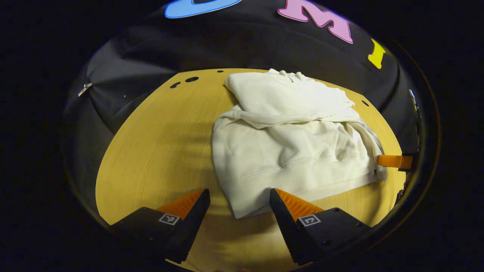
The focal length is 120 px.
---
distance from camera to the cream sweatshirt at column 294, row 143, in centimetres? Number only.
17.4
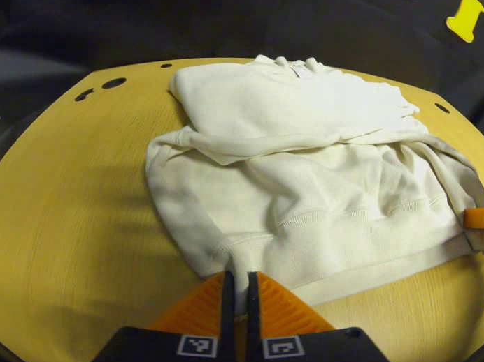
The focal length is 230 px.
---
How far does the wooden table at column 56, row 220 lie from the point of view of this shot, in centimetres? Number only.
16.3
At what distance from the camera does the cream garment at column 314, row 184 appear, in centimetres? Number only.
16.6
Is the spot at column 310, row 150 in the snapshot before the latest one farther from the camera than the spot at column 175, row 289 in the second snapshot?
yes
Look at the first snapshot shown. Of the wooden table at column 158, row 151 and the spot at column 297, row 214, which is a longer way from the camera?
wooden table at column 158, row 151
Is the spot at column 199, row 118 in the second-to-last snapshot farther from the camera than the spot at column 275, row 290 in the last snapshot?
yes
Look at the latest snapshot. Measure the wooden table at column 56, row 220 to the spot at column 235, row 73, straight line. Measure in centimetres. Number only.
29.6
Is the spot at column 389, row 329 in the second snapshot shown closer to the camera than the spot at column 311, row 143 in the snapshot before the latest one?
yes
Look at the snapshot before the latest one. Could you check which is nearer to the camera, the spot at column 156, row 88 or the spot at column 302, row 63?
spot at column 302, row 63
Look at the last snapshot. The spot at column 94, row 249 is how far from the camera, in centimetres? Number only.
14.9
